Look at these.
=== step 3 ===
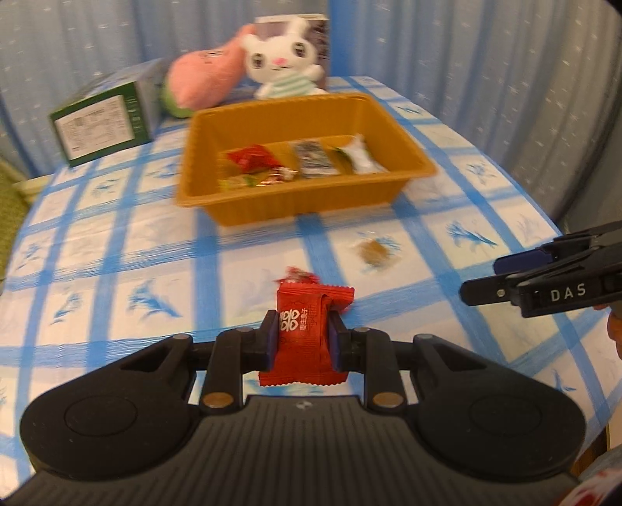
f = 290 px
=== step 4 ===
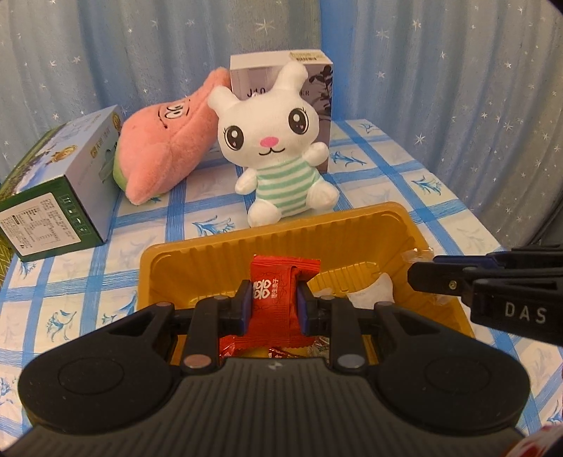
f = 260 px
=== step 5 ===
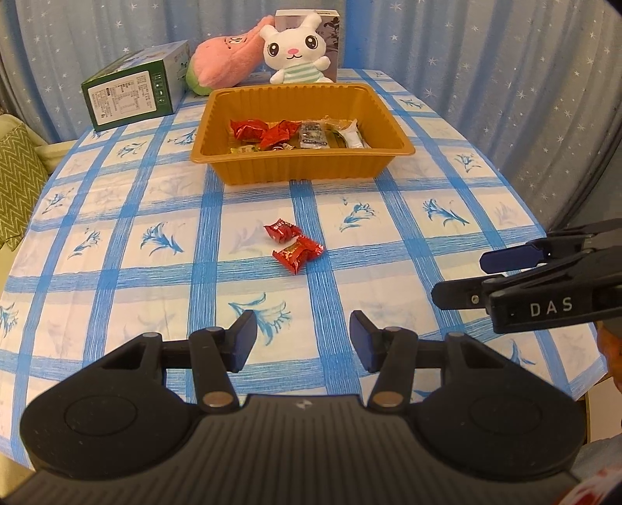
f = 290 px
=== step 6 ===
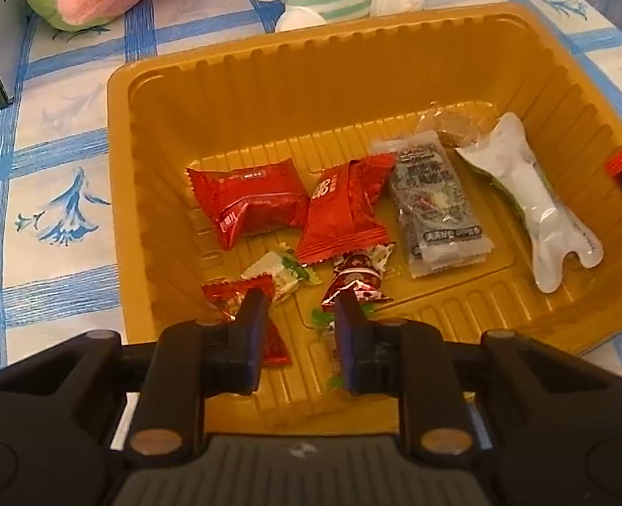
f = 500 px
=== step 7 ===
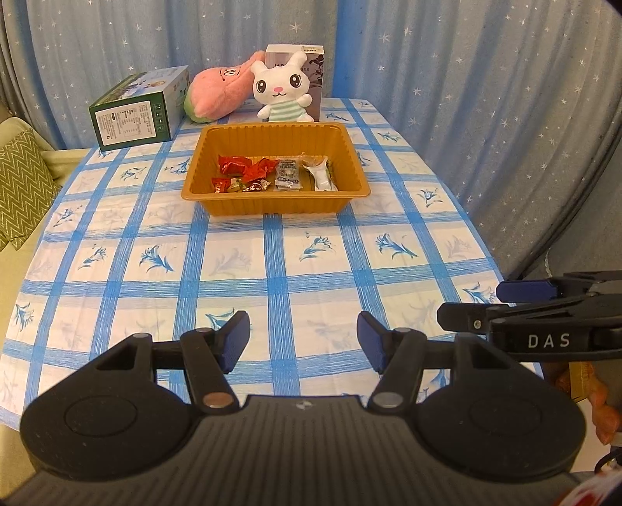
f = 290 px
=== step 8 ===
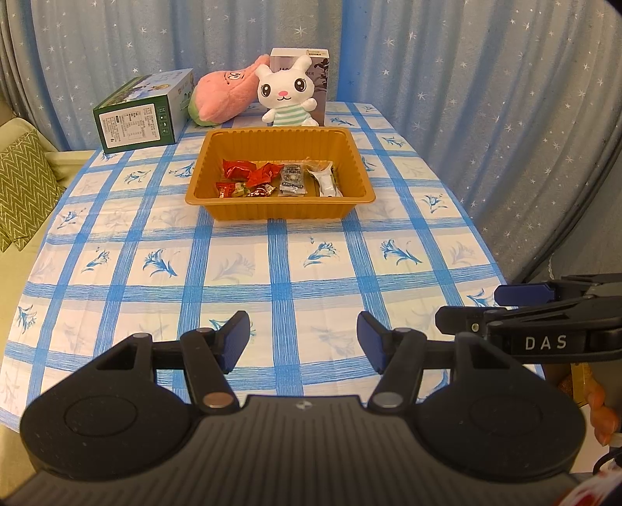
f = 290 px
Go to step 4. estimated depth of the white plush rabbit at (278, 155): 28.9 centimetres
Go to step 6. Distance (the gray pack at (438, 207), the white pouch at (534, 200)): 5.9 centimetres
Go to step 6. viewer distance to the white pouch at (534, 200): 26.1 centimetres
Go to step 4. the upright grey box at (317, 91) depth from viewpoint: 31.9 centimetres
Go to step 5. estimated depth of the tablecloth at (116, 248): 30.3 centimetres
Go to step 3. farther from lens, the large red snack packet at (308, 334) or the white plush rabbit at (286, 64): the white plush rabbit
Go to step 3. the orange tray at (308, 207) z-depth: 31.6 centimetres
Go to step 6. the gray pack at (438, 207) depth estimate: 25.8 centimetres
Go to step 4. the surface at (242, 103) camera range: 28.1 centimetres
